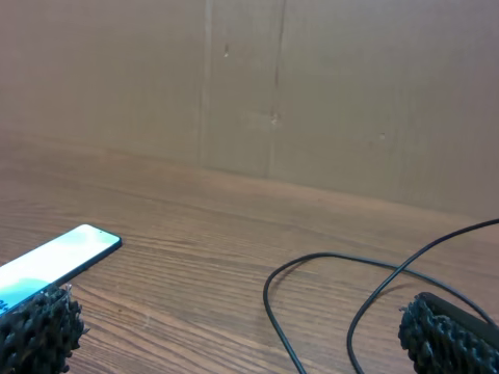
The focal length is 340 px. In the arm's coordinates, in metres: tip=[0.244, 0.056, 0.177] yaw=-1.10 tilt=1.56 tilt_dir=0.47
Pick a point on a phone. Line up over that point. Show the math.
Phone: at (54, 263)
Where the gripper would land: below the picture
Gap right in the picture: about -0.215 m
Gap up in the picture: about 0.241 m
Picture right, in the arm's axes = (cos(yaw), sin(yaw)) = (cos(-1.10), sin(-1.10)) = (0.454, -0.891)
Picture up, in the arm's axes = (-sin(yaw), cos(yaw)) = (0.891, 0.454)
Move = gap right * picture right + gap up * picture up = -0.215 * (0.454, -0.891) + 0.241 * (0.891, 0.454) = (0.117, 0.301) m
Goal = tip + move = (0.244, 0.056) + (0.117, 0.301) = (0.361, 0.357) m
Distance to move = sqrt(0.117^2 + 0.301^2) = 0.323 m
Lined up to begin with (within 0.02 m)? 0.323 >= 0.02, so no
